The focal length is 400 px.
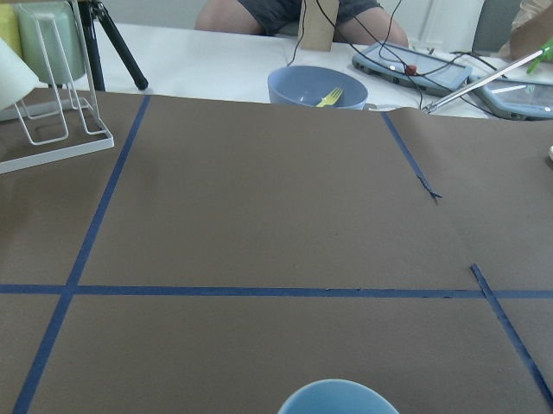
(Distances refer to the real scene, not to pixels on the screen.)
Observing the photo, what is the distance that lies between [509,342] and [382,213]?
0.617 ft

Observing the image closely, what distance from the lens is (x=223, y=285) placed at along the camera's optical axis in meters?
0.377

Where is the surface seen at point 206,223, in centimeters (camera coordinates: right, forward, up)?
(-7.7, 43.9, -1.6)

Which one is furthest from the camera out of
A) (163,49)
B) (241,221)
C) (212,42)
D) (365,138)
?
(212,42)

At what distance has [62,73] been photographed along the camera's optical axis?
48.9 centimetres

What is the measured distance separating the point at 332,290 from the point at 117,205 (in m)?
0.251

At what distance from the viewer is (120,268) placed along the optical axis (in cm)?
38.0

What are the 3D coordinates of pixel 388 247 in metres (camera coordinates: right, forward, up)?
(0.122, 0.439, -0.042)

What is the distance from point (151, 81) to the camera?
93.4cm

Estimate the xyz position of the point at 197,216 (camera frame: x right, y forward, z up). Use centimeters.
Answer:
(-8.8, 44.6, -0.8)

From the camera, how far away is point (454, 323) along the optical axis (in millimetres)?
371

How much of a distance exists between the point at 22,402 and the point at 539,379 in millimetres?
404

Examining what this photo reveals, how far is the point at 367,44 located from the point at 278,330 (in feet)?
4.097

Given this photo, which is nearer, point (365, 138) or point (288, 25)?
point (365, 138)

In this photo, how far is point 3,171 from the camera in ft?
1.527

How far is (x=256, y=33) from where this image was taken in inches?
53.40

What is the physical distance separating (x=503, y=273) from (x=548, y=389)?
0.419ft

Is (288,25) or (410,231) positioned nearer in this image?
(410,231)

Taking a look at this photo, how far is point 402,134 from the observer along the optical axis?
644 millimetres

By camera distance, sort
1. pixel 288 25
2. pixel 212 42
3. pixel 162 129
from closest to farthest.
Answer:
pixel 162 129 → pixel 212 42 → pixel 288 25

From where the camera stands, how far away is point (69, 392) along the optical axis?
0.289 meters

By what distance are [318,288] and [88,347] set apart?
20.3 cm
